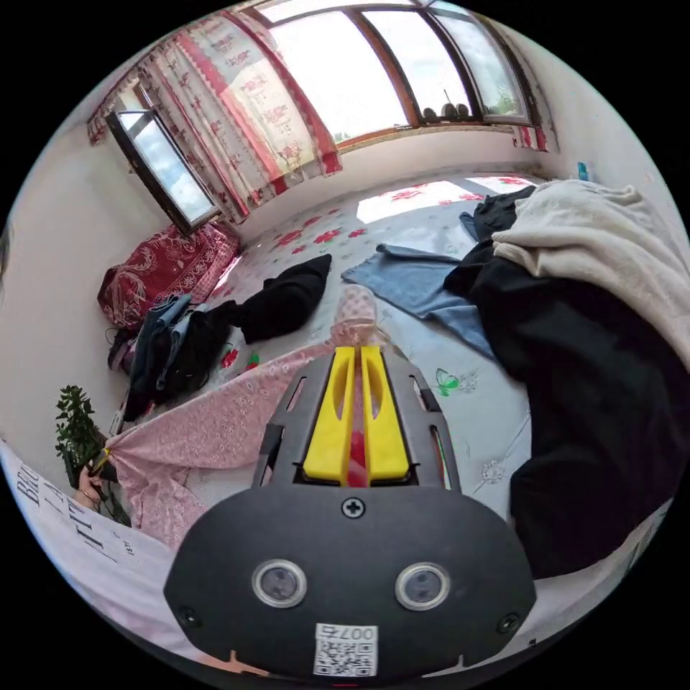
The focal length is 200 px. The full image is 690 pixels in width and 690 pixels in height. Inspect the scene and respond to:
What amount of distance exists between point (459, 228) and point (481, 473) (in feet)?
2.16

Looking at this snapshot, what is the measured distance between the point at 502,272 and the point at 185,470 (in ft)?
2.61

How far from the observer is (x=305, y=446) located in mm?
66

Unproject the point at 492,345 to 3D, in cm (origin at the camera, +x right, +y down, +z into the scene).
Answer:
(23.2, -1.2, 27.1)

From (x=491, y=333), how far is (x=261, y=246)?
1337 millimetres

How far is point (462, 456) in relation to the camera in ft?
0.71

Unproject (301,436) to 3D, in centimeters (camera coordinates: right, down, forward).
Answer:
(-1.7, 3.1, 6.9)

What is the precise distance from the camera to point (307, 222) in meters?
1.07

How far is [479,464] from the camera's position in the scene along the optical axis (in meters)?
0.20

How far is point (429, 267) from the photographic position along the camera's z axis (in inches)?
17.35

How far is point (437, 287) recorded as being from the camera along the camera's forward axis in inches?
15.48

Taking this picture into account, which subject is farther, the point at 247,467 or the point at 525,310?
the point at 247,467

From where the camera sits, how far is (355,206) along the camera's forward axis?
0.95 m

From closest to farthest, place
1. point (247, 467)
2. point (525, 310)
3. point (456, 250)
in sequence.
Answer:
point (525, 310), point (247, 467), point (456, 250)

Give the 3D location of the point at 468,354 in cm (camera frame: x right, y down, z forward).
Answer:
(19.7, 0.3, 29.2)

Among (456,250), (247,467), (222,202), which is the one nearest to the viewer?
(247,467)

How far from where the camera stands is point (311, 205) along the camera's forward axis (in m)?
1.16

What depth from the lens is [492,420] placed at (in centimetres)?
22.4

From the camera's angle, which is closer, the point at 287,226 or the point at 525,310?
the point at 525,310

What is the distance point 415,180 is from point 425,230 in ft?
2.74

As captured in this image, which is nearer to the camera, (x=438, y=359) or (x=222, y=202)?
(x=438, y=359)

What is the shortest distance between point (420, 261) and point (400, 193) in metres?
0.75

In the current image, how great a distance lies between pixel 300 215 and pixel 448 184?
0.95 metres
